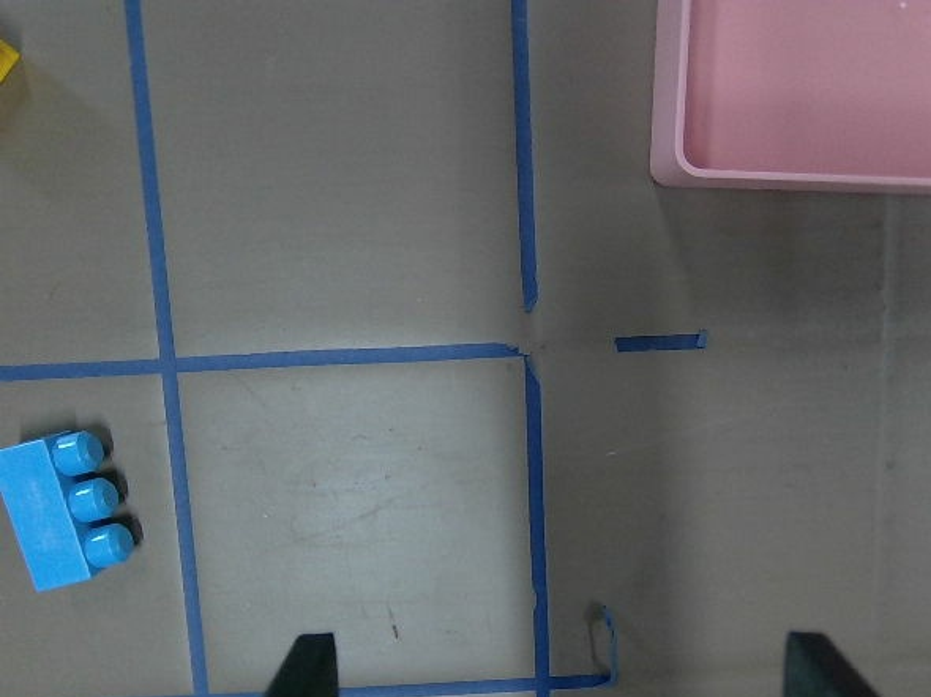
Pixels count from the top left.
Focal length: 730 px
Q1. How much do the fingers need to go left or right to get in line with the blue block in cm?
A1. left 29.8 cm

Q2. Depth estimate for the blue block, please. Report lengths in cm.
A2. 46.8 cm

